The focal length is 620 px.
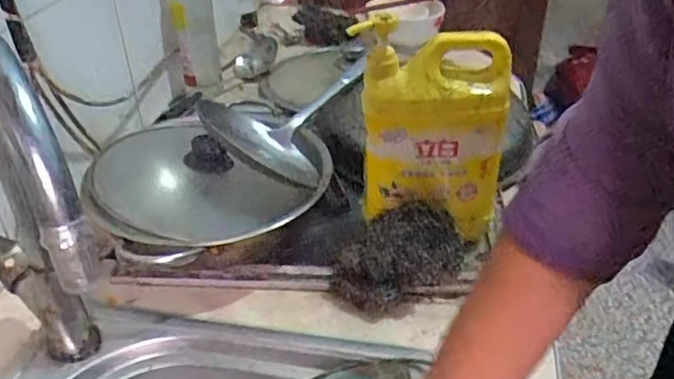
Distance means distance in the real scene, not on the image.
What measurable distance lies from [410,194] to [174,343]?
290 millimetres

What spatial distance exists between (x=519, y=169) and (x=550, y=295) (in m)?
0.494

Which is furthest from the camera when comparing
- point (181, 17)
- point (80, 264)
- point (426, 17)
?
point (426, 17)

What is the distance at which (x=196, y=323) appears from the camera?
0.636 meters

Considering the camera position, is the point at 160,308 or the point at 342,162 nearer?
the point at 160,308

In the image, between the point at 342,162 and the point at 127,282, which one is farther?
the point at 342,162

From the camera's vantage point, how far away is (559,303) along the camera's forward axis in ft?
1.240

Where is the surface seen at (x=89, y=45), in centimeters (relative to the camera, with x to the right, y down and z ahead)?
(-49.8, -28.9, 123.3)

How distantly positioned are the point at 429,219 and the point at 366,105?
0.141 meters

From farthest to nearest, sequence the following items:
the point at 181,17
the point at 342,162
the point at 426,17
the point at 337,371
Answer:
the point at 426,17
the point at 181,17
the point at 342,162
the point at 337,371

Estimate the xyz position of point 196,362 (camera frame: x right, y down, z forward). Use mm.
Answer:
(-140, 174, 612)

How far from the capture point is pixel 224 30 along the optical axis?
1.551 metres

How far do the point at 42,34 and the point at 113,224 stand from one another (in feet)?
2.173

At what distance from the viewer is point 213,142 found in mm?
709

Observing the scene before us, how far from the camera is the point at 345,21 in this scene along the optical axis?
134.6cm

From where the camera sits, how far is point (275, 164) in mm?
773

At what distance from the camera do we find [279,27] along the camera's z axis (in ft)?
4.688

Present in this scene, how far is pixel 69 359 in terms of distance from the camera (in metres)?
0.586

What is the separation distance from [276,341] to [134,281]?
0.190m

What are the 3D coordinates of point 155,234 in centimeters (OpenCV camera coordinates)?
(-18.7, 4.6, 63.2)

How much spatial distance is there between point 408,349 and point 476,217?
0.584 feet

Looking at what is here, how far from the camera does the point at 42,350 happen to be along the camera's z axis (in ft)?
1.995

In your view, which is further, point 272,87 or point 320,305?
point 272,87
